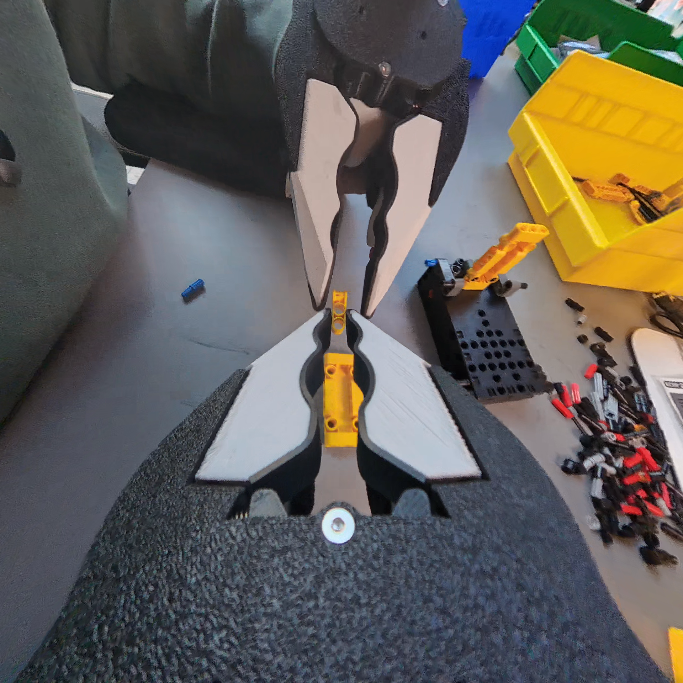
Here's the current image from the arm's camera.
Is the spot at (499, 220) further back in the scene than the spot at (520, 94)? (Y/N)
N
Is the spot at (444, 271) further back in the scene than the spot at (126, 353)? (Y/N)
Y
Is the spot at (17, 98) further back in the scene than the spot at (629, 583)? (Y/N)
N
